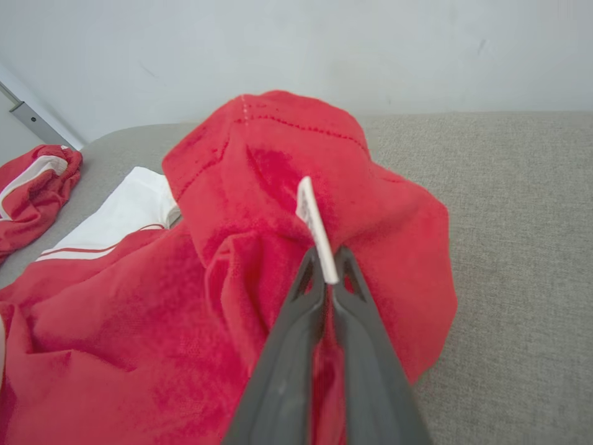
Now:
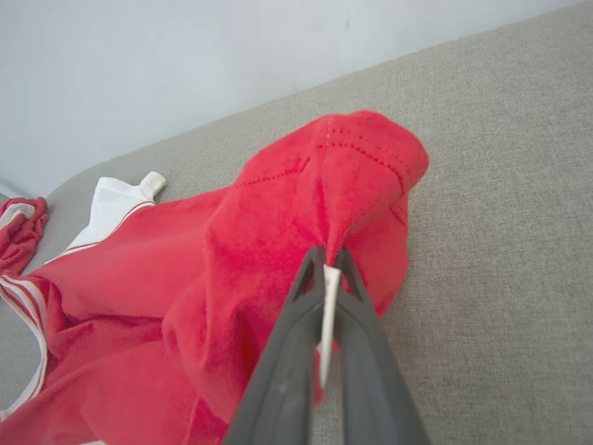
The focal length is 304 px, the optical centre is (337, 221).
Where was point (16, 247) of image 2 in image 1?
[34, 211]
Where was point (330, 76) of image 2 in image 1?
[433, 103]
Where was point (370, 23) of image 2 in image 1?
[506, 59]
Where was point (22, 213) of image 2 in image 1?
[52, 169]
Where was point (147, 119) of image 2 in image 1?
[212, 90]
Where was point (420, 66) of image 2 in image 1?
out of view
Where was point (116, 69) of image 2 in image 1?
[195, 30]
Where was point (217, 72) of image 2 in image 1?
[305, 64]
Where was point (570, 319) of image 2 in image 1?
out of view
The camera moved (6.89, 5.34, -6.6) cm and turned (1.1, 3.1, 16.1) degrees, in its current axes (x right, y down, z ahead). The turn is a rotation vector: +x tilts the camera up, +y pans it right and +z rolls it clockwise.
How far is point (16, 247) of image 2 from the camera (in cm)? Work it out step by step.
Match in image 1: (34, 211)
Lens distortion: too large to triangulate
Estimated depth ≈ 34.8 cm
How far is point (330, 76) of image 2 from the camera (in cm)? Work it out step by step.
Match in image 1: (433, 103)
Lens distortion: small
Corrected for the turn = (433, 103) rotated by (-1.1, -3.1, -16.1) degrees = (380, 92)
Shift in x = 380 - 330 = 50 px
Pixels from centre = 380 - 337 = 43 px
Depth = (focal length · move right - pixels from centre · move ahead) / shift = (304 · 6.89 - 43 · (-6.6)) / 50 = (2094.56 - (-283.8)) / 50 = 2378.36 / 50 = 47.6 cm
